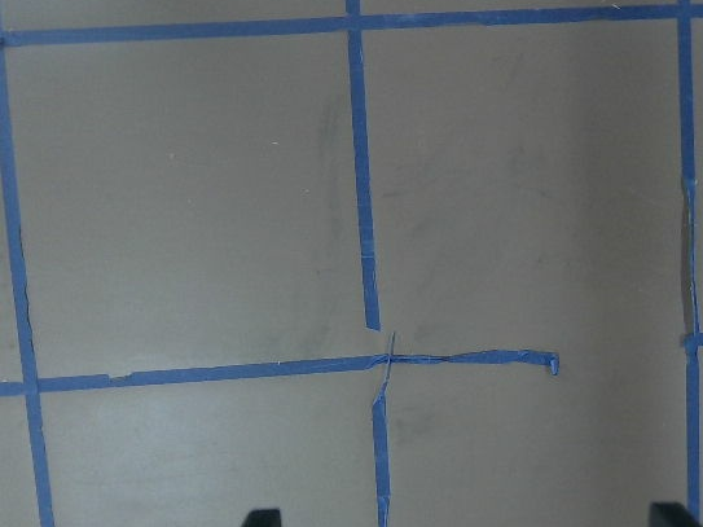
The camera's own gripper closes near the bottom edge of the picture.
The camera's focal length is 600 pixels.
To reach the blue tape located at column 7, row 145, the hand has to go left.
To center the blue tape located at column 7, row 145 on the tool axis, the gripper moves 29.6 cm left and 13.9 cm up.
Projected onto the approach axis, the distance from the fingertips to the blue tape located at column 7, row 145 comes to 26.2 cm.
